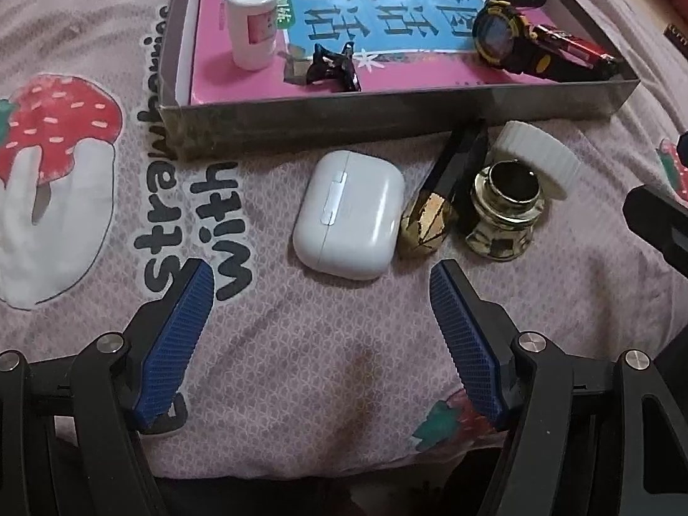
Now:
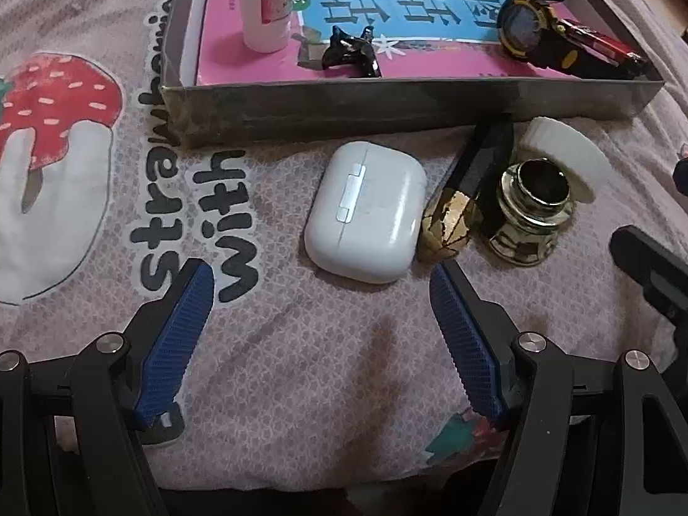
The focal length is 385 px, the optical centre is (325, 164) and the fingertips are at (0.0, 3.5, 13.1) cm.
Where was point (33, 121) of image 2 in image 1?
[39, 139]
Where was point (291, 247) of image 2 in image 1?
[281, 249]
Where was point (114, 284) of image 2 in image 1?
[120, 287]
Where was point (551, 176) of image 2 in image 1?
[523, 175]
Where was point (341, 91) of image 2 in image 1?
[323, 105]
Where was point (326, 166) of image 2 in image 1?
[311, 174]
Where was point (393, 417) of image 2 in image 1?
[380, 404]
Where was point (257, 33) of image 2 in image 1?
[245, 52]
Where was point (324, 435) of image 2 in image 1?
[317, 421]
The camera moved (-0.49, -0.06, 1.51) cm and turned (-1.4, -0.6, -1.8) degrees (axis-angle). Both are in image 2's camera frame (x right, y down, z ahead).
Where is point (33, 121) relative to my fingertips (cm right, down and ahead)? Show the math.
Match in image 1: (39, 139)
Lens distortion: too large to triangulate
Estimated depth: about 16.0 cm
Right of the camera: about -15.4 cm
Down from the camera: about -2.2 cm
From the fingertips = (right, down, depth) - fingertips = (-15.4, -2.2, 16.0) - (0.0, 3.5, 13.1) = (-15.4, -5.7, 2.9) cm
Would the fingertips close on that exact spot? no
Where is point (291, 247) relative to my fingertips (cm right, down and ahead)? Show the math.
Match in image 1: (281, 249)
Lens distortion: too large to triangulate
Estimated depth: about 15.3 cm
Right of the camera = (x - centre x) * depth / focal length = (291 - 325) * 15.3 / 385 = -1.4 cm
Down from the camera = (y - centre y) * depth / focal length = (247 - 164) * 15.3 / 385 = 3.3 cm
From the fingertips = (right, down, depth) - fingertips = (-1.4, 3.3, 15.3) - (0.0, 3.5, 13.1) = (-1.4, -0.2, 2.2) cm
Would the fingertips close on that exact spot? no
